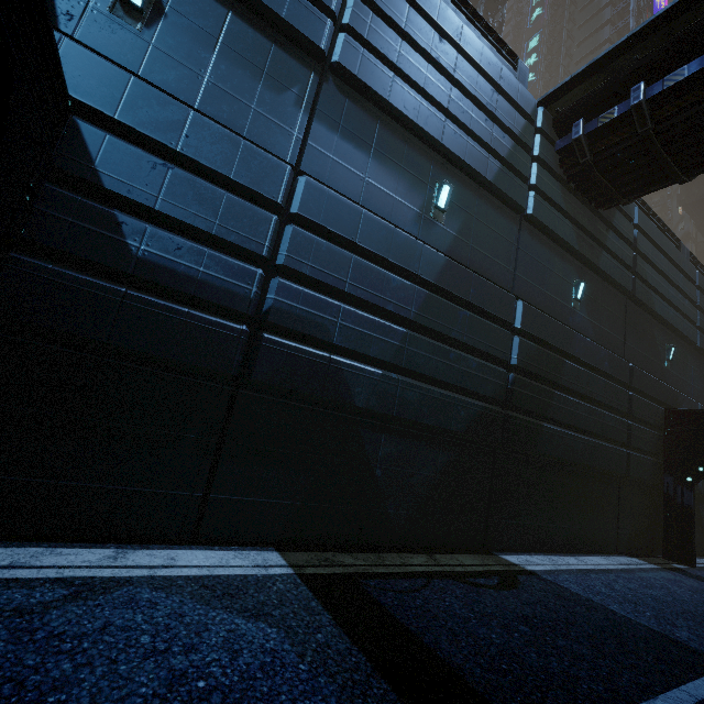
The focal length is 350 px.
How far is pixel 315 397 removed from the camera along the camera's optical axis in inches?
224

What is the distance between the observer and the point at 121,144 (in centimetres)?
456

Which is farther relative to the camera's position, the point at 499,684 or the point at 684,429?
the point at 684,429

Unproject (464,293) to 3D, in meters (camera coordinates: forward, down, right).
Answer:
(7.68, -1.28, 2.46)

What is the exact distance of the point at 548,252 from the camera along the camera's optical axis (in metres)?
9.92

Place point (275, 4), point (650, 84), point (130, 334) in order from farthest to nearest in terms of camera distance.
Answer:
1. point (650, 84)
2. point (275, 4)
3. point (130, 334)

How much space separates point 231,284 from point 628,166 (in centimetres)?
1079

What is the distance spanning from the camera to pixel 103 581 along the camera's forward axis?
3.49 m

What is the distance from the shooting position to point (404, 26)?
292 inches

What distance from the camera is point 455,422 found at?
7.21 m

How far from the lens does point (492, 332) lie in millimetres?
8039

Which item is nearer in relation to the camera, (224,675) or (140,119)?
(224,675)

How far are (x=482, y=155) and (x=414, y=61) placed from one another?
8.24 feet

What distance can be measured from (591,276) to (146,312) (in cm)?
1224

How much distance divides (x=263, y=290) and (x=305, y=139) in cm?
304

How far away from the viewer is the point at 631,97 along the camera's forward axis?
332 inches

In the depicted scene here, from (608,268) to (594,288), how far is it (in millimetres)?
885

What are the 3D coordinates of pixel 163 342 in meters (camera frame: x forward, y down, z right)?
(4.61, -0.12, -2.47)

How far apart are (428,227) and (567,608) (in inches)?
281

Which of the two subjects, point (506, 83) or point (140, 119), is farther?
point (506, 83)

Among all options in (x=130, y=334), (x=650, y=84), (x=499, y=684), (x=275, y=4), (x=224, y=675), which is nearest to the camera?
(x=224, y=675)

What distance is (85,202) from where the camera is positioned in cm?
430

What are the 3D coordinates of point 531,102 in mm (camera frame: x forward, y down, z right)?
(9750, -6901, 4982)
